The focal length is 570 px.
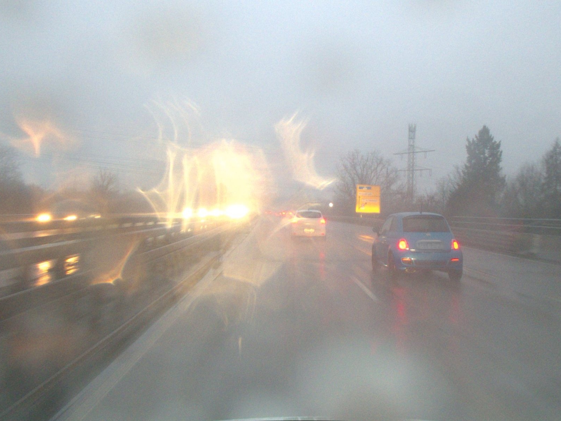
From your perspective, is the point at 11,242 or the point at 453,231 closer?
the point at 11,242

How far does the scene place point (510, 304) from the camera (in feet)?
37.0

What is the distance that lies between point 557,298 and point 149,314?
23.3 ft

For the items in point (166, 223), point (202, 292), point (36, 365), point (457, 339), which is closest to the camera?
point (36, 365)

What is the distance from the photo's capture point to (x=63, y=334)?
641 cm

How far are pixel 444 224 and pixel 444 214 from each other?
250 millimetres

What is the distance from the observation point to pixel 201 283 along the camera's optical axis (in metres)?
11.4

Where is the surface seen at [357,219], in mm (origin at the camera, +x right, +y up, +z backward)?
(9679, -1039, -70756)

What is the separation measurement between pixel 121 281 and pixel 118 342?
11.9 feet

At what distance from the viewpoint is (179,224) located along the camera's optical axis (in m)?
23.4

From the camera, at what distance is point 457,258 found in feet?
38.2

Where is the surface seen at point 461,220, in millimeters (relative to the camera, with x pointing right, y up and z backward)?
(3766, -206, -11657)

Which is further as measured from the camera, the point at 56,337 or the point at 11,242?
the point at 11,242

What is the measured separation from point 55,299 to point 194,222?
153 ft

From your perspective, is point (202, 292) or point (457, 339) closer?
point (202, 292)

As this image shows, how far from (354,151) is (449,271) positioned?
2358 inches

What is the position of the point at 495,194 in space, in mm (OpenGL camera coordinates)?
(4457, 309, -11569)

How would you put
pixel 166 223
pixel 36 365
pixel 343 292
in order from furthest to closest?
pixel 343 292, pixel 166 223, pixel 36 365

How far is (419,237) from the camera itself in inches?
459

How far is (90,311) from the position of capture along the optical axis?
777 cm

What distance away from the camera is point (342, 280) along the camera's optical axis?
2779 inches

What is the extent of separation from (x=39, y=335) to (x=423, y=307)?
766cm

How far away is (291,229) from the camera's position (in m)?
26.0
